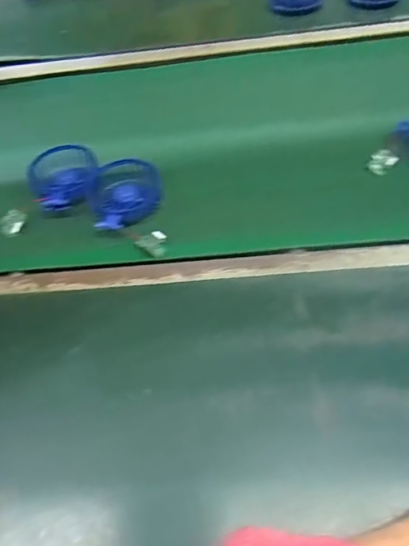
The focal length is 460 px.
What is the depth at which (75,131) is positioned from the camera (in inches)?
31.09

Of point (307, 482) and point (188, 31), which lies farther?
point (188, 31)

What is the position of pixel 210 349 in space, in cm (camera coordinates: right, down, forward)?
(0.5, 7.5, 44.5)

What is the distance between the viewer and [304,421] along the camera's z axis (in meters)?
0.40

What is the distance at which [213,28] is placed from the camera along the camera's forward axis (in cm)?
89.0

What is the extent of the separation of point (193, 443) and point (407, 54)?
2.764ft

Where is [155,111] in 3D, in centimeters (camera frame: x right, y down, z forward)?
(-9.0, -29.5, 82.7)

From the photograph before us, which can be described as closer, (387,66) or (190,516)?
(190,516)

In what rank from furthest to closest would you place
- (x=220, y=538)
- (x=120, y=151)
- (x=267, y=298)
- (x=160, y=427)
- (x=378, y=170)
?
(x=120, y=151), (x=378, y=170), (x=267, y=298), (x=160, y=427), (x=220, y=538)

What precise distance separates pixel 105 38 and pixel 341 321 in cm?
79.7

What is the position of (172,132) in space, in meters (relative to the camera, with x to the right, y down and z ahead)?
(-0.060, -0.266, 0.857)

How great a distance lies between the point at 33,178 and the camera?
551mm

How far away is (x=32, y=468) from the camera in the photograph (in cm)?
39.0

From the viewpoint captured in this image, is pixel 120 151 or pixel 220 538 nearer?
pixel 220 538

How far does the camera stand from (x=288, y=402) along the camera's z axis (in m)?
0.41

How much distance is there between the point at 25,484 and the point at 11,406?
0.226ft

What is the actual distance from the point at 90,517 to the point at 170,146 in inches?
26.25

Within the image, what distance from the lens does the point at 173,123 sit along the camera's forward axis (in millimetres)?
847

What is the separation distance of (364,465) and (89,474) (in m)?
0.23

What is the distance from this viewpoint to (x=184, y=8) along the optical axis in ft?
2.92

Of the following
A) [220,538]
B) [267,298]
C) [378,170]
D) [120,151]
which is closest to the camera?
[220,538]

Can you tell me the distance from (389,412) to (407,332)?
0.08 m

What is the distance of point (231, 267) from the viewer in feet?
1.63
